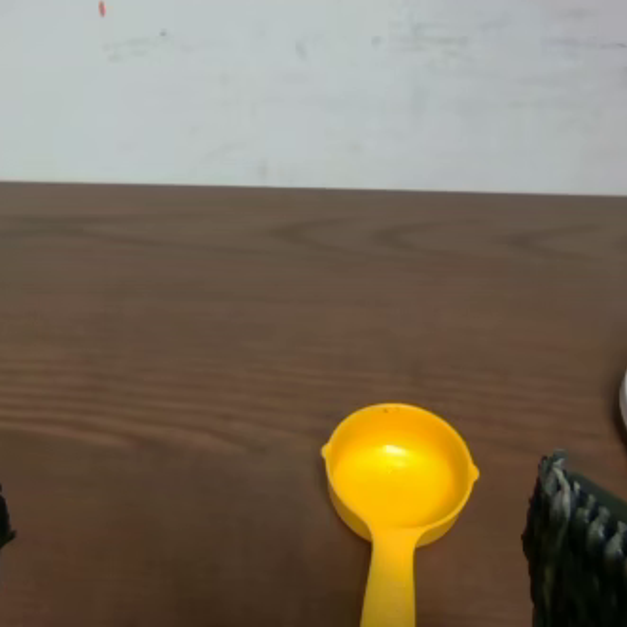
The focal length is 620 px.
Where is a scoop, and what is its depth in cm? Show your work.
Position in the image: (402, 472)
Edges: (349, 525), (467, 498)
Apparent span = √((467 - 349)² + (525 - 498)²) = 121 px
Real span ≈ 5.2 cm
Distance = focal length × real span / apparent span = 620 × 5.2 / 121 = 26.6 cm
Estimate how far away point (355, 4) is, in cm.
52.5
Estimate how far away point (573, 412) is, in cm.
34.2
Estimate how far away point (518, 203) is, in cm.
58.1
